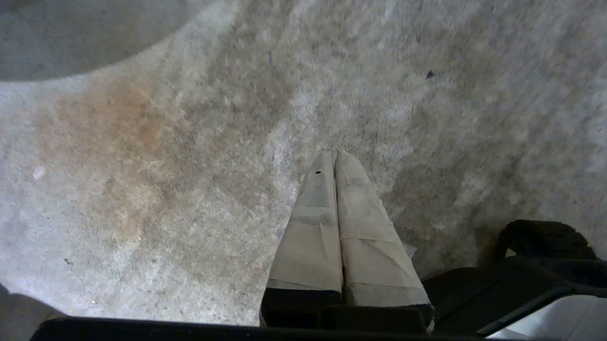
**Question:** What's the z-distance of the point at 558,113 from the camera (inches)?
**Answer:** 18.7 inches

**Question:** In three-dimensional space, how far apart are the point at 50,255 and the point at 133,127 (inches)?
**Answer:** 11.9 inches

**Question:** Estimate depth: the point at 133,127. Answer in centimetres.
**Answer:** 51.5 centimetres

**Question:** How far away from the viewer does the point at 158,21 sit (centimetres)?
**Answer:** 48.0 centimetres

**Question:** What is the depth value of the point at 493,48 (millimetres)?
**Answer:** 463 millimetres

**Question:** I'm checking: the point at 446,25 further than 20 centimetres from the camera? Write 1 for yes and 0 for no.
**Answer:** 1

